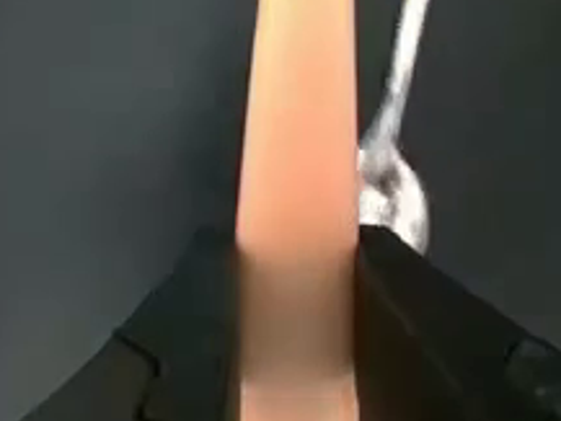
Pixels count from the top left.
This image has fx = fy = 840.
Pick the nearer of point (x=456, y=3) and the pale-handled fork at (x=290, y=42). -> The pale-handled fork at (x=290, y=42).
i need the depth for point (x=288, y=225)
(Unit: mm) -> Roughly 95 mm.
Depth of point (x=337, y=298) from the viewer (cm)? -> Roughly 9.7 cm.
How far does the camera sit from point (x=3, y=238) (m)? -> Roughly 0.254 m.
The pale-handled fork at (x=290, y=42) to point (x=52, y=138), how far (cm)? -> Roughly 17.4 cm.
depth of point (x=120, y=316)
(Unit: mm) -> Roughly 260 mm.
